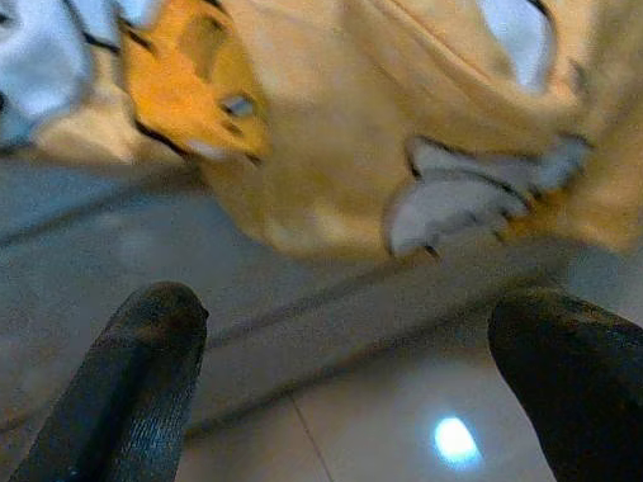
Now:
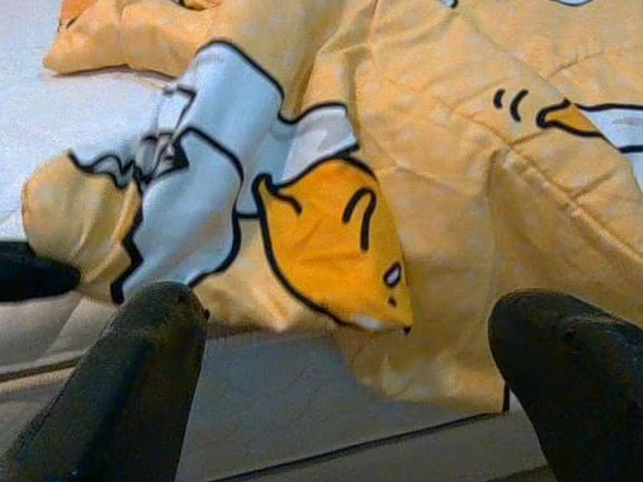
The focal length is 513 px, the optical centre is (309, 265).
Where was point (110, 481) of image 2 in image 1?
on the gripper
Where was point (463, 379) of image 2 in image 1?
[344, 227]
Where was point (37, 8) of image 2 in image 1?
out of view
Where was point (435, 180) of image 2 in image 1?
[292, 15]
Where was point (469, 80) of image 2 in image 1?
out of view
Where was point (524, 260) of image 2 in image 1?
[386, 98]
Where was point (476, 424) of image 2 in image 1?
[363, 280]
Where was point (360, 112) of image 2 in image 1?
out of view
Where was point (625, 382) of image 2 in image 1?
on the gripper
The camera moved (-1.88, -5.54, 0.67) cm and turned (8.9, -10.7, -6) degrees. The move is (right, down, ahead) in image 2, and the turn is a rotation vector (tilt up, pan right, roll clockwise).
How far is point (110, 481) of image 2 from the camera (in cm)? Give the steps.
Same point in image 1: it moves with the camera, so can't triangulate
Depth ~ 6.0 cm
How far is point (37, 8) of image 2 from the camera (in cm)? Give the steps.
Same point in image 1: out of view, so can't triangulate
Depth ~ 66.1 cm
